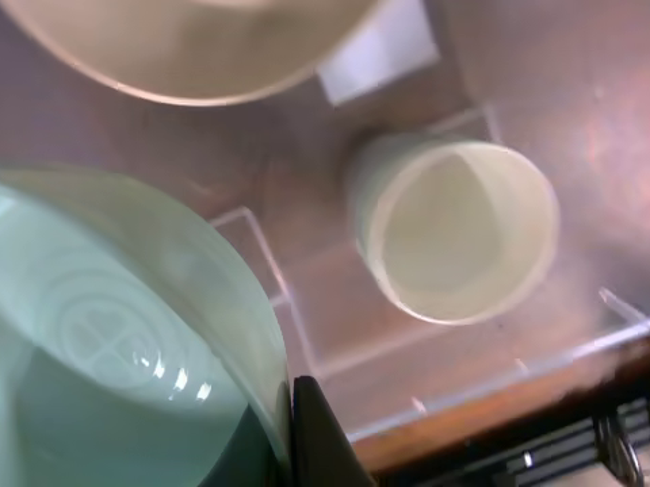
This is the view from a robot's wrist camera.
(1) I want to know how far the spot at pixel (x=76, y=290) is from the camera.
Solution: about 116 mm
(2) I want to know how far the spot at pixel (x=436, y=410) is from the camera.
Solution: about 387 mm
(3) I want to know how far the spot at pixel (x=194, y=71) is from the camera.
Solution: about 226 mm
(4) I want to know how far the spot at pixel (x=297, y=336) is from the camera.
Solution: about 342 mm
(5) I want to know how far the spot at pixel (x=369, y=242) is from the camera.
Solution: about 191 mm
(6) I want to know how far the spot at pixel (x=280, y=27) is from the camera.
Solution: about 232 mm
